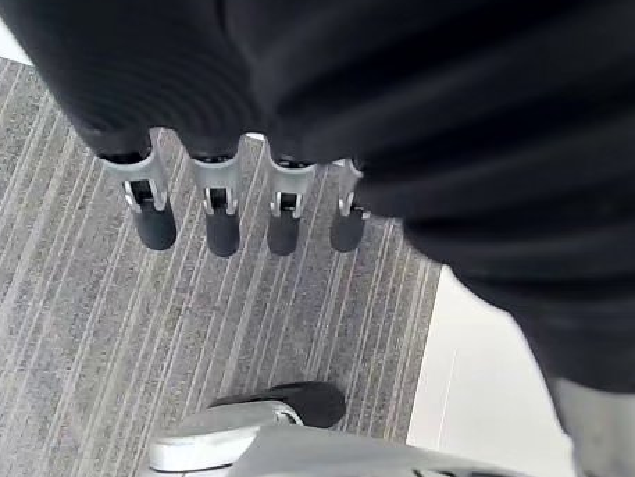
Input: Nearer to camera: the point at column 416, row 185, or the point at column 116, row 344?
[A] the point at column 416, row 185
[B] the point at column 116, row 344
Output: A
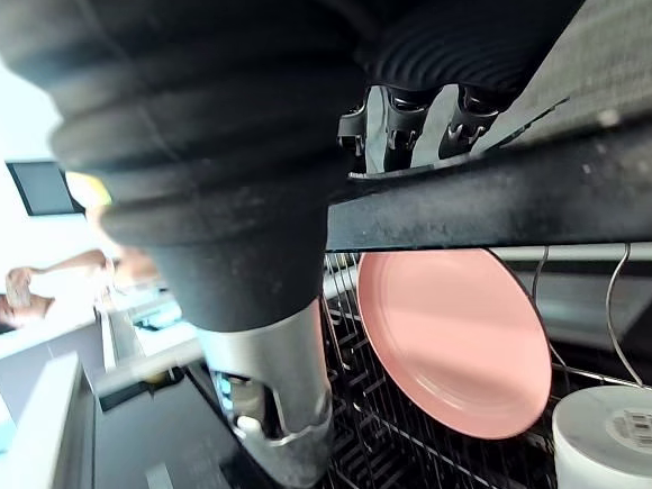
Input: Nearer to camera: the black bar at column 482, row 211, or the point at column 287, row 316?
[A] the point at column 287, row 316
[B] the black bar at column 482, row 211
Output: A
